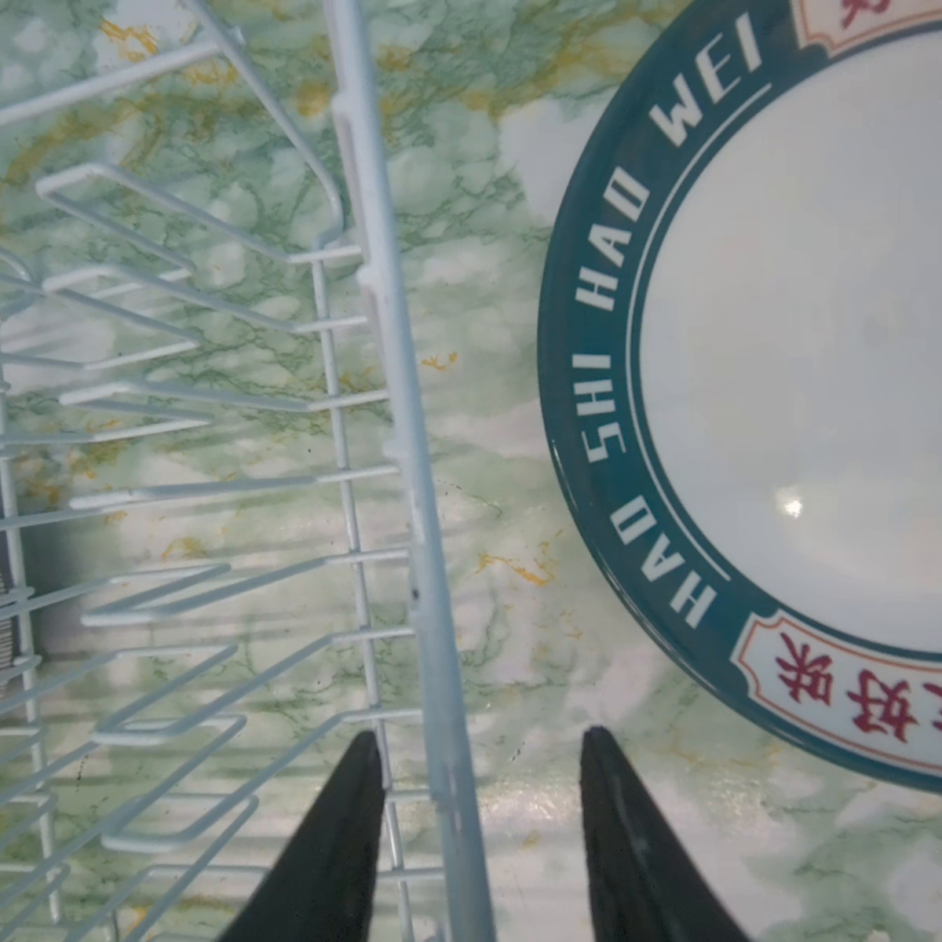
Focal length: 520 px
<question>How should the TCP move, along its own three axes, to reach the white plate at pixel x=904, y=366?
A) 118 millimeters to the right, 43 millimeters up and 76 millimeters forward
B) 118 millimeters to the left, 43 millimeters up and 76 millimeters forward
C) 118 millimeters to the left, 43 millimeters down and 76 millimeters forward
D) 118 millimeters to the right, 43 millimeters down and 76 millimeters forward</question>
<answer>A</answer>
